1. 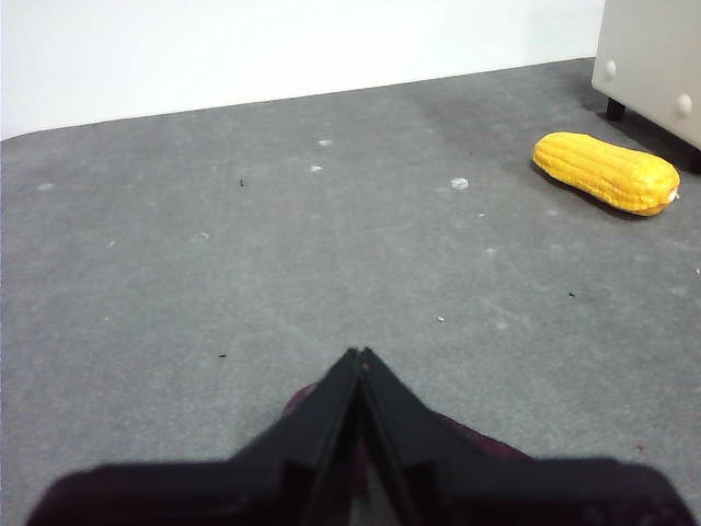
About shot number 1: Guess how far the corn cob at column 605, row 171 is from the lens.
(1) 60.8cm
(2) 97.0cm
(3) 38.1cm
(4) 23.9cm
3
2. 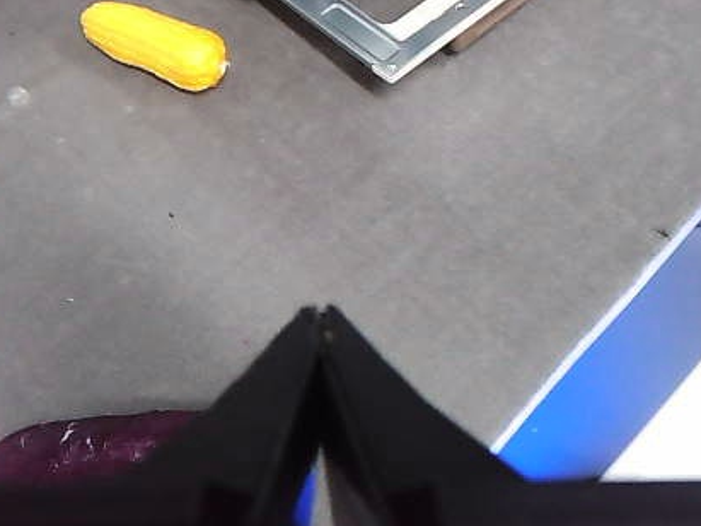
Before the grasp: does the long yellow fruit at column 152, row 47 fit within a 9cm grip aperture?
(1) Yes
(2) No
1
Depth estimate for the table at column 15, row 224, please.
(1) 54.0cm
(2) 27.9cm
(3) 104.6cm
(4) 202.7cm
1
